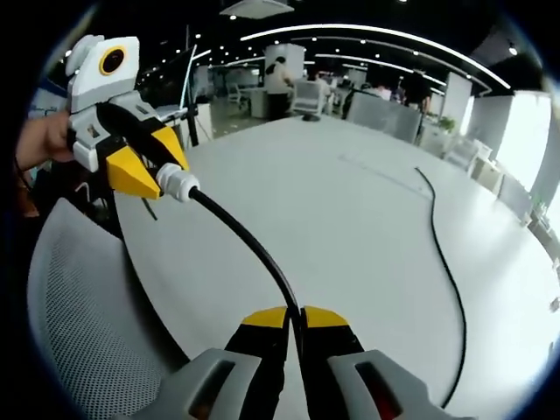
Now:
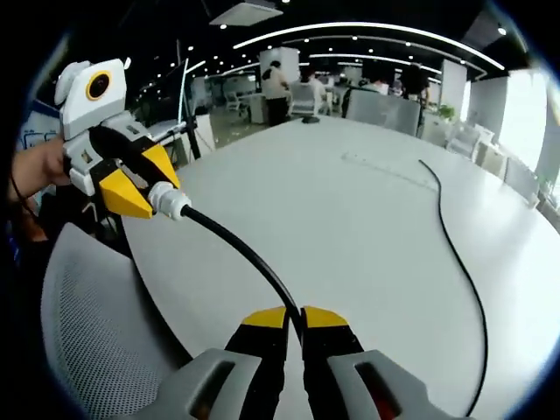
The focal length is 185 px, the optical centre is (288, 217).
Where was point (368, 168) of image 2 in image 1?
[365, 171]
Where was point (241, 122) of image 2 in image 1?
[241, 115]
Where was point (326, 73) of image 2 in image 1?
[330, 74]
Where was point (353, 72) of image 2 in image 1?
[356, 75]
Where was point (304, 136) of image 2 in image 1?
[304, 133]
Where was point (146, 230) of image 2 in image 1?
[140, 214]
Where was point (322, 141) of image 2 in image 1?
[321, 140]
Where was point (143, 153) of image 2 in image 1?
[152, 133]
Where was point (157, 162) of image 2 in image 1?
[167, 143]
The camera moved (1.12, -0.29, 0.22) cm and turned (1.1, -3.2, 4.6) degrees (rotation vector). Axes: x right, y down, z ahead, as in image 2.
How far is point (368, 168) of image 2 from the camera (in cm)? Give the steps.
In image 1: (365, 171)
Lens distortion: too large to triangulate
Estimated depth: about 47.3 cm
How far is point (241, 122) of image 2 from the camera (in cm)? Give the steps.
In image 1: (241, 115)
Lens distortion: too large to triangulate
Estimated depth: about 409.5 cm
